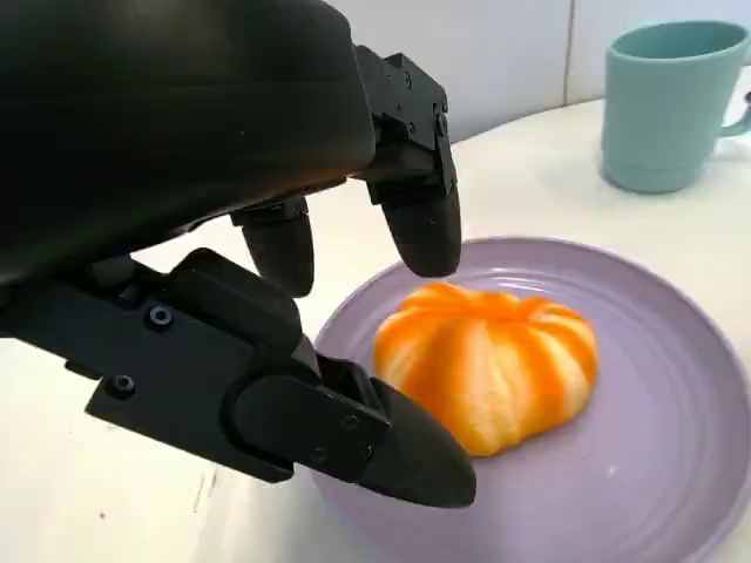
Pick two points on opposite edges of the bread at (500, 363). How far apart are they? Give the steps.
Actual size: about 9.5 cm
Endpoints: (414, 291), (567, 420)
Size in pixels = sqrt((567 - 414)^2 + (420 - 291)^2) = 200 px
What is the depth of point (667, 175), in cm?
32.5
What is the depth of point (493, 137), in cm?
44.8
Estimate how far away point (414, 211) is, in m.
0.166
